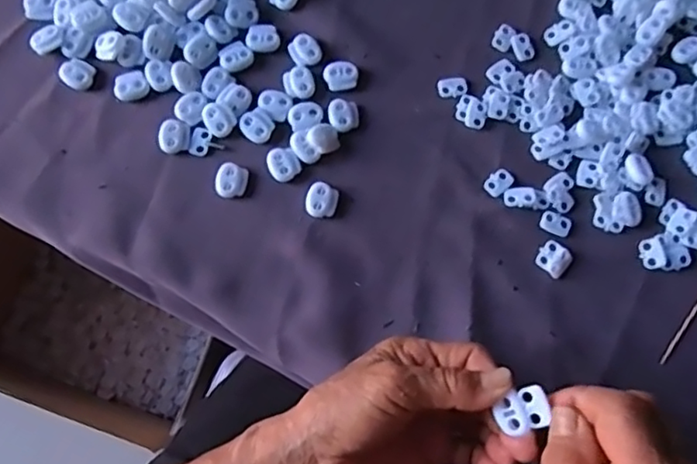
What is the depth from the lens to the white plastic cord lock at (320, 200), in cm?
38.7
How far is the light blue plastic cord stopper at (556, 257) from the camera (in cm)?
37.8
